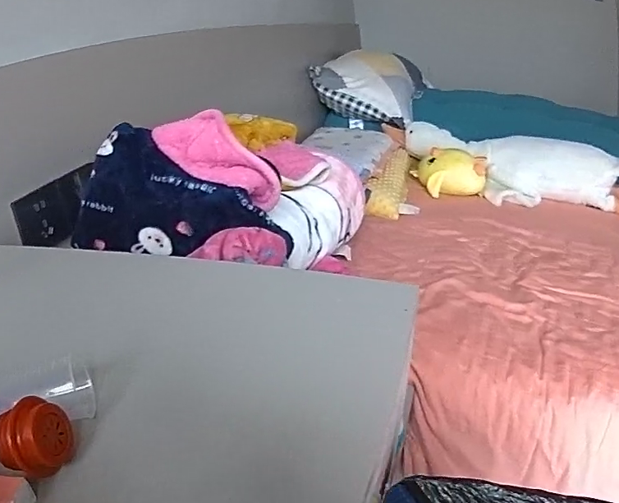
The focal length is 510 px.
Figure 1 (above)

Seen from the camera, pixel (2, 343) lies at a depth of 34.2 cm.
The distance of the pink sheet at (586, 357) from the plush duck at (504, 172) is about 78.2 cm.
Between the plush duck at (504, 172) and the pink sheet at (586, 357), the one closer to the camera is the pink sheet.
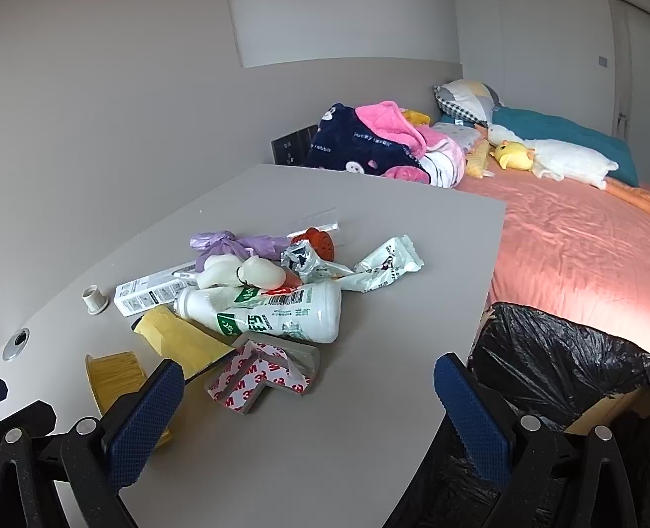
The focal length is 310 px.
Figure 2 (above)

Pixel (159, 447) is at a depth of 16.6 cm.
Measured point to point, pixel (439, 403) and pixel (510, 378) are 29.9 cm apart.
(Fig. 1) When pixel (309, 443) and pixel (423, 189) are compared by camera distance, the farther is pixel (423, 189).
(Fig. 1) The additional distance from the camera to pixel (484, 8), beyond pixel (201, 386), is 219.6 cm.
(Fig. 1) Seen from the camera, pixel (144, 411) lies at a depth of 27.8 cm.
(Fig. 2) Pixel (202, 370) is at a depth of 17.8 cm.
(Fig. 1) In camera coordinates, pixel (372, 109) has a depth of 179.4 cm.
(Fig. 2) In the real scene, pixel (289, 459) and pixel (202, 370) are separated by 8.1 cm, point to point.
